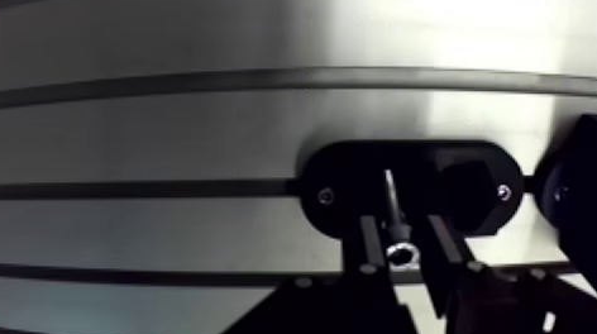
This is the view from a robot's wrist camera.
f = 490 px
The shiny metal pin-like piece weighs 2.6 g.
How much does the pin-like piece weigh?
The pin-like piece weighs 2.6 g.
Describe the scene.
A dark gripper reaches over a silvery surface crossed by long grooves. A black plate with rounded ends and a screw near each end sits on the surface, with a shiny metal pin-like piece near the gripper's fingers. Another dark object is partly visible at the right edge.
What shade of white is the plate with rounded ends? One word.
Black
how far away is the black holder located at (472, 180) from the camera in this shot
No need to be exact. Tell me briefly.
The distance between the lens and the black holder located at (472, 180) is 20 centimetres.
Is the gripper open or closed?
Partly open
